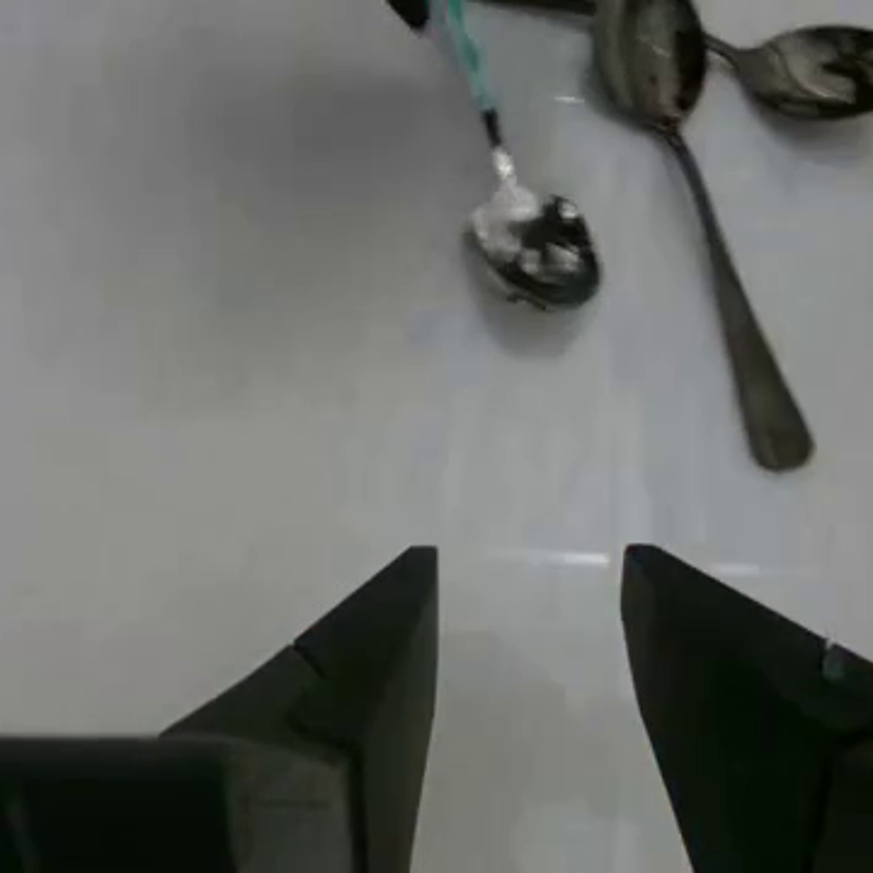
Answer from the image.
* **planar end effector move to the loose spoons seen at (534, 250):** right by 1.3 centimetres / up by 2.7 centimetres
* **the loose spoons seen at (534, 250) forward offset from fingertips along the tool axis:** 13.9 centimetres
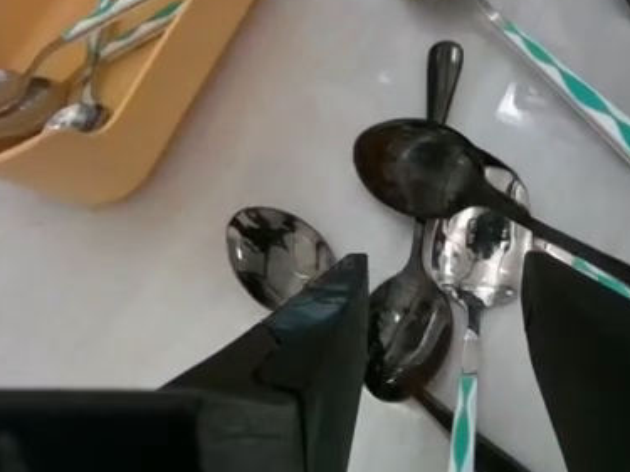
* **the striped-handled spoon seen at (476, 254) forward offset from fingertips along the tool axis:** 11.3 centimetres
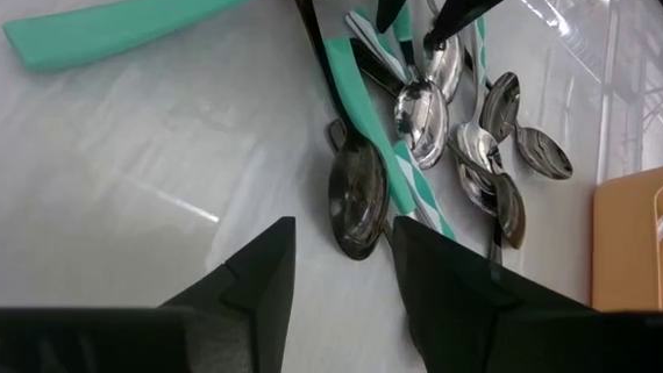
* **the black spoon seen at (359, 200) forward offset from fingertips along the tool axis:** 8.0 centimetres
